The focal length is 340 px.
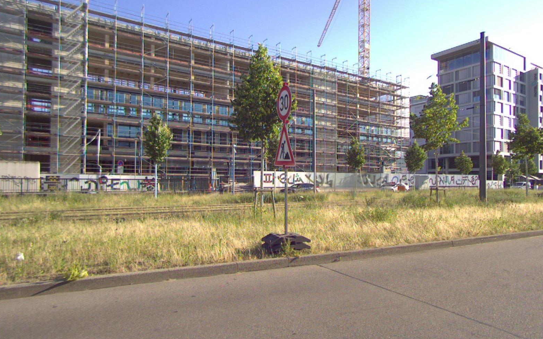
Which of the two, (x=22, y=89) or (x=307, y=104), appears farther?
(x=307, y=104)

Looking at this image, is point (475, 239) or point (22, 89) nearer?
point (475, 239)

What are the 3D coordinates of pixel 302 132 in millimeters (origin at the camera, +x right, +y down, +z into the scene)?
(5210, -5958, 57411)

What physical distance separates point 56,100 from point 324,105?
40318mm

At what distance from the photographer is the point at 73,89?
39.2 metres

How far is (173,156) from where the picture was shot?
1723 inches

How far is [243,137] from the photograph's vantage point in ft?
37.0

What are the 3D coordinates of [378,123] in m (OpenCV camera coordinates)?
(21.38, -8.76, 67.95)

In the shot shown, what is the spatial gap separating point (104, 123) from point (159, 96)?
797cm

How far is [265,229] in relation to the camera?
8.41 meters

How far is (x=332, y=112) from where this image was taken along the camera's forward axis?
61.2 m

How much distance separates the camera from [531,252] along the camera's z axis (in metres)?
6.76

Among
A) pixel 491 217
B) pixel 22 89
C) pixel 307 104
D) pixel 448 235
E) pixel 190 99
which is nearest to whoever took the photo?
pixel 448 235

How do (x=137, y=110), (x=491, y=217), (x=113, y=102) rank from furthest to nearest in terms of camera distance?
(x=137, y=110)
(x=113, y=102)
(x=491, y=217)

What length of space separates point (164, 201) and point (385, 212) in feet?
52.7

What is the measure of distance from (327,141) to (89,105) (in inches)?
1478

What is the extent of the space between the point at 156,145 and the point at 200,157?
2179 centimetres

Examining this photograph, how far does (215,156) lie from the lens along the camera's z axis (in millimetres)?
48595

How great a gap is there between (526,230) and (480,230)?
1422 mm

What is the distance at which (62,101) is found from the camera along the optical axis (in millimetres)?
38653

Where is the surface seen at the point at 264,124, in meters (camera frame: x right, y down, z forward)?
(-0.22, -1.43, 11.17)

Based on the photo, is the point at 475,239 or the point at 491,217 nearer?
the point at 475,239

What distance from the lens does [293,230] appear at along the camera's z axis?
25.1 feet
